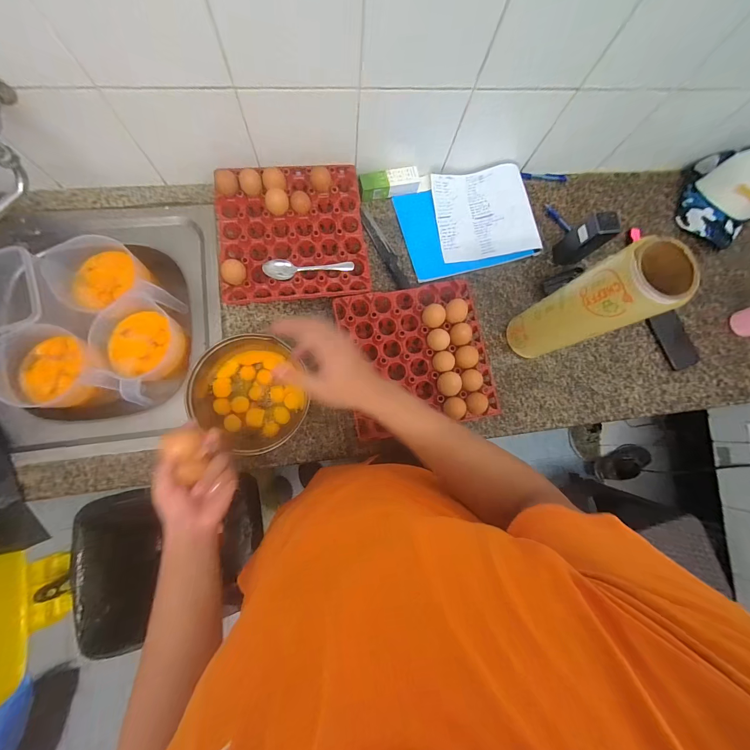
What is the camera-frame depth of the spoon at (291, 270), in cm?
62.0
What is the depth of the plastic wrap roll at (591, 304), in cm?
55.2
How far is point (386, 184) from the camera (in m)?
0.691
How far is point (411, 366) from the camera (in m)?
0.611
